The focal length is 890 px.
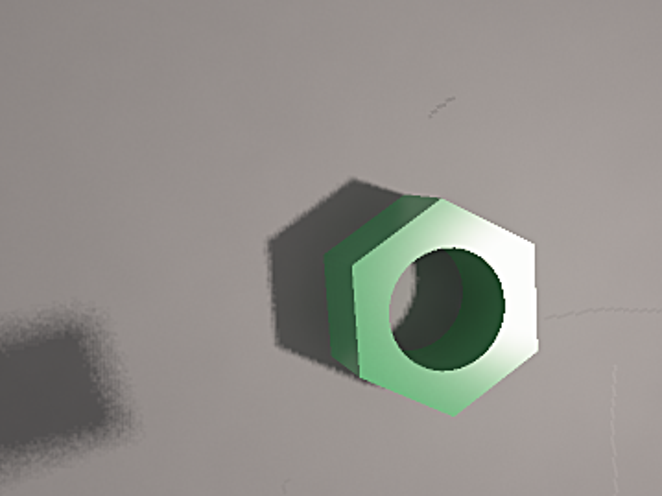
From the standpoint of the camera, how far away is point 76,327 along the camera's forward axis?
17.8cm

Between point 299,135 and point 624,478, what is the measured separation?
11.6 centimetres

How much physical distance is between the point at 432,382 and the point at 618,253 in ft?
0.205

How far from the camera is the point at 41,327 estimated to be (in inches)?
6.94

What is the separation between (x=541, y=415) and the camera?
8.27 inches

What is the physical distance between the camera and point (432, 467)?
8.01 inches

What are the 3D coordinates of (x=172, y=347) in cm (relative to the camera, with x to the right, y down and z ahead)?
(-3.3, 2.1, 18.4)

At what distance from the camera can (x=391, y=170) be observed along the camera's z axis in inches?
7.63

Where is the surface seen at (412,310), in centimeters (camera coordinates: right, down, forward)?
(1.8, 1.4, 19.8)

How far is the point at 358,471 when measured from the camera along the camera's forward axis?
19.8 cm

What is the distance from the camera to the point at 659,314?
21.6cm

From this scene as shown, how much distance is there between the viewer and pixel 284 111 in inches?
7.32

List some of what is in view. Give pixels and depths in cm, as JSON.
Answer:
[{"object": "nut", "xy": [480, 321], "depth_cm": 19.1}]
